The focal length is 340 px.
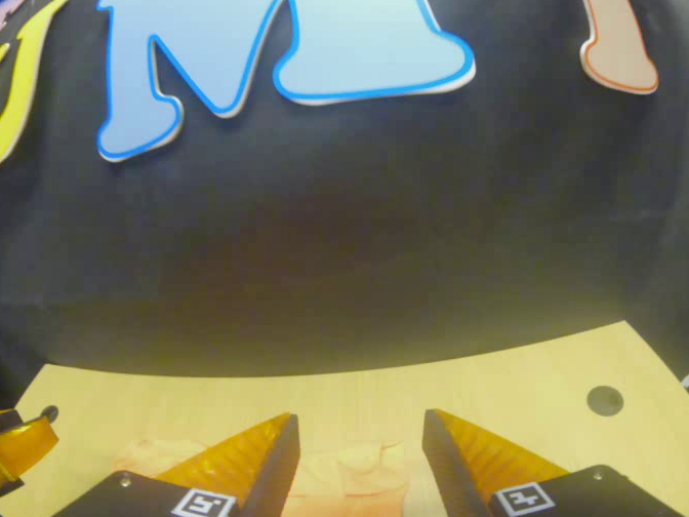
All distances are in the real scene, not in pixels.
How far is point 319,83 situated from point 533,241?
0.28 metres

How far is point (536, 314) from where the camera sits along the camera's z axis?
0.38 m

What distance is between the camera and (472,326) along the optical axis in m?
0.39

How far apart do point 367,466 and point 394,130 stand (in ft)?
1.23

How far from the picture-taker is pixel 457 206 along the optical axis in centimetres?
29.3

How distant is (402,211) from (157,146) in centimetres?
24.3

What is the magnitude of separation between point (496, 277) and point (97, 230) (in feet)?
1.53

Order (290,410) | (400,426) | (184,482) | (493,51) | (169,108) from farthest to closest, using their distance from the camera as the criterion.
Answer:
(290,410)
(400,426)
(169,108)
(493,51)
(184,482)

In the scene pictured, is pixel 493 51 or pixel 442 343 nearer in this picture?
pixel 493 51

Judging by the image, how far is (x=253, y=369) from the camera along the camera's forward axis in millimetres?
433

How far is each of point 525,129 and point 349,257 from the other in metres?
0.22

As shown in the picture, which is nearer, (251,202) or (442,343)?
(251,202)

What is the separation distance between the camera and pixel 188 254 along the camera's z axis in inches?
12.70

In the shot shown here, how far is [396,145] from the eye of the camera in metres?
0.26

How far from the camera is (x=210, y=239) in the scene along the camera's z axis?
31.2 centimetres

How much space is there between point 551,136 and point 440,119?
116 millimetres

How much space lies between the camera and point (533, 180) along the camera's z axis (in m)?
0.28

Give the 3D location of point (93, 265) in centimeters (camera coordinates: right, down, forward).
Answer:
(-32.3, 0.4, 33.4)

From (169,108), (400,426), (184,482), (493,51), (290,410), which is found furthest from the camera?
(290,410)

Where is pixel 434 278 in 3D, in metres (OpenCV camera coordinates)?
(0.095, 0.024, 0.341)

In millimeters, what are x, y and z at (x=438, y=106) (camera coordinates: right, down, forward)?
(76, -145, 240)

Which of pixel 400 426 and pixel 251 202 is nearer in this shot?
pixel 251 202

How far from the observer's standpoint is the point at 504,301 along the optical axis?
1.185 feet
